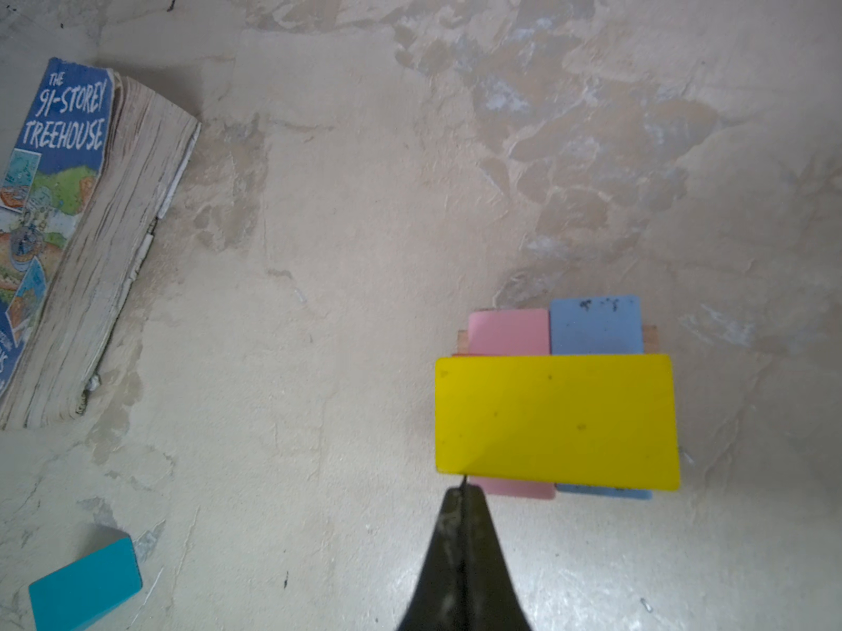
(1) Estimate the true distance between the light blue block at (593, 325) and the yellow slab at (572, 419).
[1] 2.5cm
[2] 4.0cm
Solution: 2
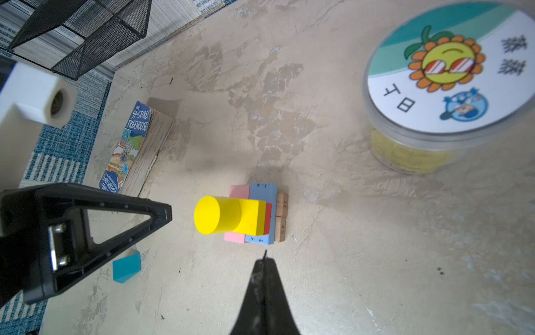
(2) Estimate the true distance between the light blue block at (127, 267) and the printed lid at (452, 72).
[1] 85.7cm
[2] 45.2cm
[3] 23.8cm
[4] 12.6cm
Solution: 2
